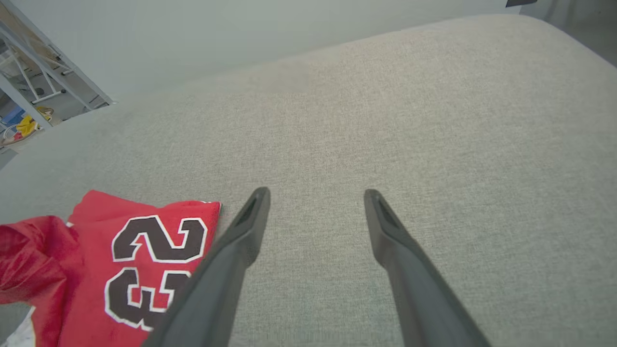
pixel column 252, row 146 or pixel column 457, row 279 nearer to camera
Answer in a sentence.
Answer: Of pixel column 252, row 146 and pixel column 457, row 279, the shallower in depth is pixel column 457, row 279.
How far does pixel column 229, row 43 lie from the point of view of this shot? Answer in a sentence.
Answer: The depth of pixel column 229, row 43 is 60 cm.
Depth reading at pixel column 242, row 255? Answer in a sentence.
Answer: From the viewpoint of this photo, pixel column 242, row 255 is 8 cm away.
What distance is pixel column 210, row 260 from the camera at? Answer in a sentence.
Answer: Relative to the camera, pixel column 210, row 260 sits at a depth of 7 cm.
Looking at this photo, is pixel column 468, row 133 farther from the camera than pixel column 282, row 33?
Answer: no
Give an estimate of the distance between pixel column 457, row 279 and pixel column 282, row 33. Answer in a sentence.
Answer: The vector from pixel column 457, row 279 to pixel column 282, row 33 has a length of 61 cm.
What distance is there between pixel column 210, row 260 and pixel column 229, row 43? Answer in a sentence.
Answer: The distance of pixel column 210, row 260 from pixel column 229, row 43 is about 66 cm.
